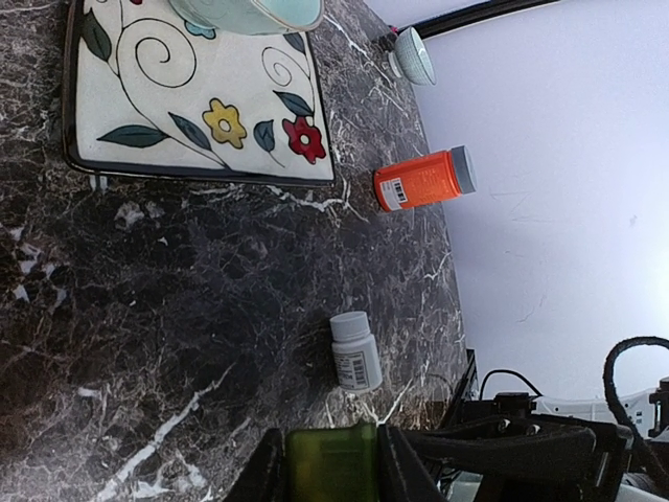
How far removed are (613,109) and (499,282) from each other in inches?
17.47

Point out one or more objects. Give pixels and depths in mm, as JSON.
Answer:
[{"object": "orange bottle", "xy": [423, 180], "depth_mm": 361}, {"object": "white bottle", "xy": [353, 350], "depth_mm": 254}]

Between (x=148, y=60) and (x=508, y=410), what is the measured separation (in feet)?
1.965

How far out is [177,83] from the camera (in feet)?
0.559

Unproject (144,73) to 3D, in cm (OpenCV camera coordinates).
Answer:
(-9.3, -9.2, 15.3)

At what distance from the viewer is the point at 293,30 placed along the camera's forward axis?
172 mm

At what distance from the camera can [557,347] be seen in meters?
0.634

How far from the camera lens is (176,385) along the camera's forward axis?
15.6cm

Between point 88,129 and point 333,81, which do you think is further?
point 333,81

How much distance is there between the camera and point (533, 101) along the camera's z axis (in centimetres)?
60.5

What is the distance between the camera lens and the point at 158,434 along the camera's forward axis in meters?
0.141

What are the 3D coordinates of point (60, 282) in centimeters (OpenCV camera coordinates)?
(-10.7, 1.2, 11.8)

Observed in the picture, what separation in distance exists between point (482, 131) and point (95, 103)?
0.718m

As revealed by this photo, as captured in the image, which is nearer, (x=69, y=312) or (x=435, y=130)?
(x=69, y=312)

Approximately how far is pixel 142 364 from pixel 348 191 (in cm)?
24.8

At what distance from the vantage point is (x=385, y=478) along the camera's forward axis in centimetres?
7.3

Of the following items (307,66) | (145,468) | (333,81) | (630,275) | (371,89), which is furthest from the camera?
(630,275)

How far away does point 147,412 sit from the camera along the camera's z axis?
0.459ft
